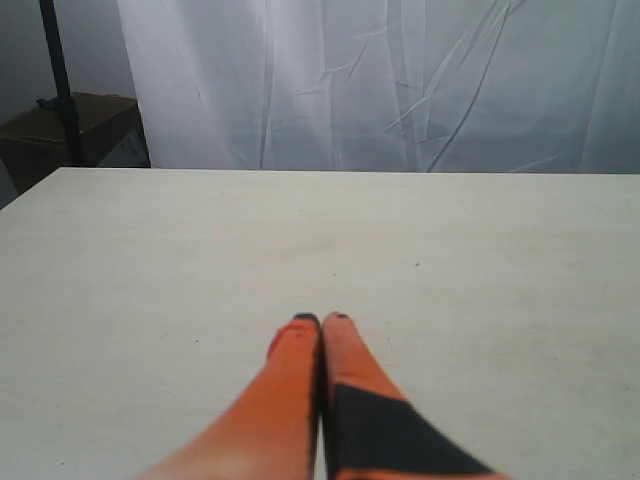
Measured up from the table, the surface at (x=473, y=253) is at 0 cm.
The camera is 27 cm above the table.
